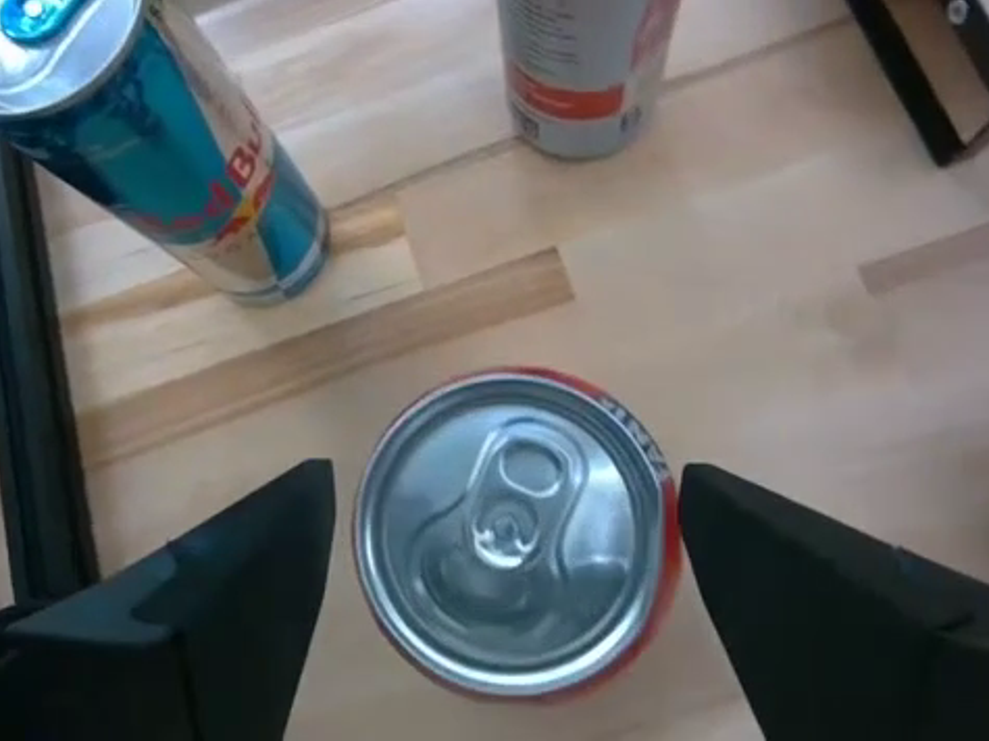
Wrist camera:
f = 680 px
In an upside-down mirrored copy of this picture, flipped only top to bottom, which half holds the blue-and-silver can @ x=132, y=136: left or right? Left
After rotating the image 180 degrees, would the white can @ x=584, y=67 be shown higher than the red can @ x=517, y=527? No
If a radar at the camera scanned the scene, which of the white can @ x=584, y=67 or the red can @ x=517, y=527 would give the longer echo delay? The white can
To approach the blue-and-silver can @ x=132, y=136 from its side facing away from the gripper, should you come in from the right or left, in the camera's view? Left
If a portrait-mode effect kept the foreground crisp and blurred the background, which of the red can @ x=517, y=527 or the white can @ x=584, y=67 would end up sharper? The red can
